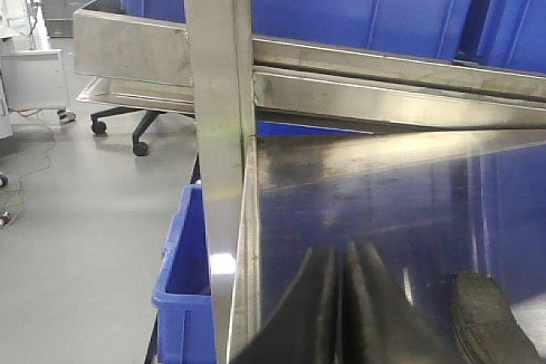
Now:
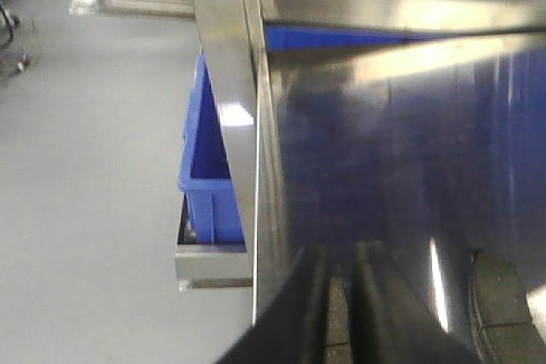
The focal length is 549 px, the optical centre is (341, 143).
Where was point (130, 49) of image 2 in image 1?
[113, 207]
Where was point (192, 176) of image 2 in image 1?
[167, 291]
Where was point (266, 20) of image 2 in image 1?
[257, 107]
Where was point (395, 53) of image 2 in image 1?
[374, 139]
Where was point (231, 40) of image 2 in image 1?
[224, 125]
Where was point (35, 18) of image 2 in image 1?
[23, 179]
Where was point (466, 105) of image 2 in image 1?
[441, 173]
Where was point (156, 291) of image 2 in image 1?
out of view
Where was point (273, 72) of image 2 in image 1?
[260, 149]
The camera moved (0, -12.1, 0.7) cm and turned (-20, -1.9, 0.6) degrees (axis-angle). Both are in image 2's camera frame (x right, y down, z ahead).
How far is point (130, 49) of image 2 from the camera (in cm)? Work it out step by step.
Same point in image 1: (113, 207)
Lens distortion: small
Without the rotation = (113, 207) rotated by (20, 1.9, -0.6) degrees = (130, 15)
Shift in y = 15 - 49 = -34 px
Pixels from centre = 15 - 143 = -128 px
Depth = (focal length * move down - pixels from centre * move ahead) / shift = (549 * (-12.1) - (-128) * 0.7) / (-34) = (-6642.9 - (-89.6)) / (-34) = -6553.3 / (-34) = 192.7 cm
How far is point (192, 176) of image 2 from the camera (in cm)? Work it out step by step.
Same point in image 1: (167, 291)
Lens distortion: small
Without the rotation = (167, 291) rotated by (20, 1.9, -0.6) degrees = (193, 97)
Shift in y = 97 - 176 = -79 px
Pixels from centre = 97 - 143 = -46 px
Depth = (focal length * move down - pixels from centre * move ahead) / shift = (549 * (-12.1) - (-46) * 0.7) / (-79) = (-6642.9 - (-32.2)) / (-79) = -6610.7 / (-79) = 83.7 cm
